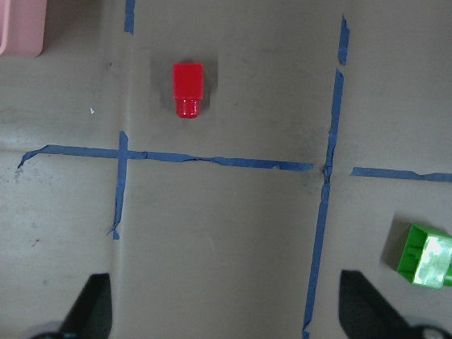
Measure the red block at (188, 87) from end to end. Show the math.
Real span ≈ 5.8 cm
Endpoints: (188, 63), (188, 118)
Apparent span = 118 − 63 = 55 px
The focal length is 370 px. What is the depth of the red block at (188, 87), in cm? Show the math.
Depth = focal length × real span / apparent span = 370 × 5.8 / 55 = 39.0 cm
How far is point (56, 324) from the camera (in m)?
0.457
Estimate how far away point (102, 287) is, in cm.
13.2
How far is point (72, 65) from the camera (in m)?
0.417
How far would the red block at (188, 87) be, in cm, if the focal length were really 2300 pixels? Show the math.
Depth = focal length × real span / apparent span = 2300 × 5.8 / 55 = 242.5 cm
